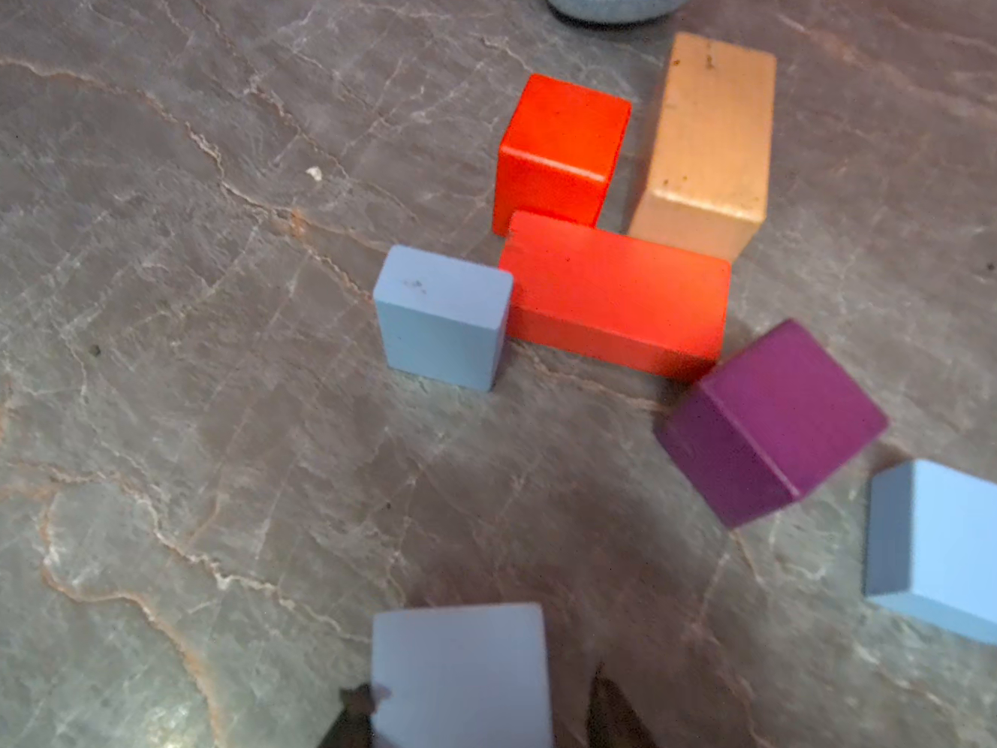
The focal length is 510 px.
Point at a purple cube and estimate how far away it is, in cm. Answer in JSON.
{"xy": [773, 423], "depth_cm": 10.2}
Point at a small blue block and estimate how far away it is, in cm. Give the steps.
Pixel: (441, 316)
Edges: (374, 302), (504, 333)
Span in pixels = sqrt((504 - 374)^2 + (333 - 302)^2) = 134 px
Actual span: about 2.9 cm
Distance = focal length * actual span / span in pixels = 510 * 2.9 / 134 = 11.0 cm
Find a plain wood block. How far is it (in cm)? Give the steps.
Pixel: (702, 144)
Edges: (654, 134), (770, 162)
Span in pixels = sqrt((770 - 654)^2 + (162 - 134)^2) = 119 px
Actual span: about 3.0 cm
Distance = focal length * actual span / span in pixels = 510 * 3.0 / 119 = 12.9 cm
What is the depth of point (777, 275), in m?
0.153
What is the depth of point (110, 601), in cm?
11.4
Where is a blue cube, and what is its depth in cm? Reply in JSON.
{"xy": [462, 713], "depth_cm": 8.1}
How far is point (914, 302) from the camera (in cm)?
15.1
